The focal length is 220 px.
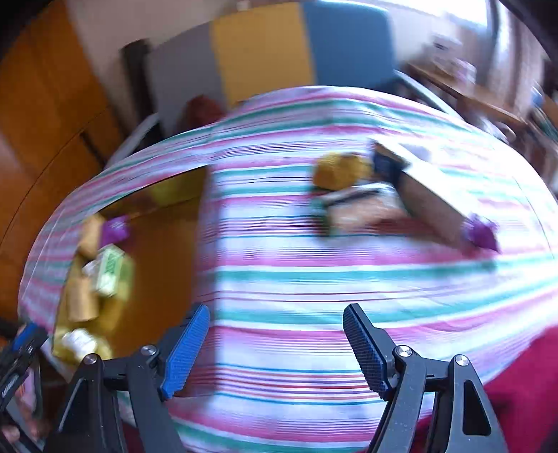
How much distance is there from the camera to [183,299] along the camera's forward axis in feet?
0.76

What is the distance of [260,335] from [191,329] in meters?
0.12

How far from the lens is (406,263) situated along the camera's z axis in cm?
21.6

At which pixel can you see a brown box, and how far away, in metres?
[424, 196], 0.224 metres

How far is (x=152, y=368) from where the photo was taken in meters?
0.06

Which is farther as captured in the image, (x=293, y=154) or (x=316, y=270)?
(x=293, y=154)

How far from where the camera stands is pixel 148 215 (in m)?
0.34

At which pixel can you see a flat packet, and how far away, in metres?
(360, 207), 0.244 metres

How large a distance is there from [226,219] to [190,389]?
0.22 m

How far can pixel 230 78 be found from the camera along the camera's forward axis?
77.5 centimetres

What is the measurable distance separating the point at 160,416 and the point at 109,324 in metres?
0.30

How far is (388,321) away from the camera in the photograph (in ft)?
0.59

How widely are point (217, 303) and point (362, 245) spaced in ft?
0.57

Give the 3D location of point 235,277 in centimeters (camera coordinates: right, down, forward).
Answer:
(-4.8, 5.6, 23.7)

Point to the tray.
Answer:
(163, 246)

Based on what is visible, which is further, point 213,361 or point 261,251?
point 261,251

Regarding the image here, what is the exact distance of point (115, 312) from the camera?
234mm

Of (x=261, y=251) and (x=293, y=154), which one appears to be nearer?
(x=261, y=251)

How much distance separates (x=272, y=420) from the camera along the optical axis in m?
0.14

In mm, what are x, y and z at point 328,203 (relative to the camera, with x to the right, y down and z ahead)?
(59, -27, 255)
